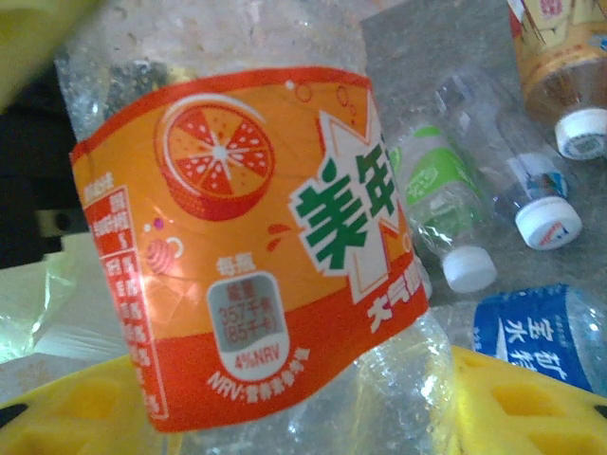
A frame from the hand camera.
- in this photo, which way does the orange-label bottle near (x=243, y=210) have to slide to end up at the brown bottle near (x=560, y=35): right or left?
= right
- Looking at the gripper camera image, is the orange-label bottle near (x=243, y=210) narrower than 11 cm?
= yes
- To get to the orange-label bottle near (x=243, y=210), does the brown bottle near (x=560, y=35) need to travel up or down in the frame?
= down
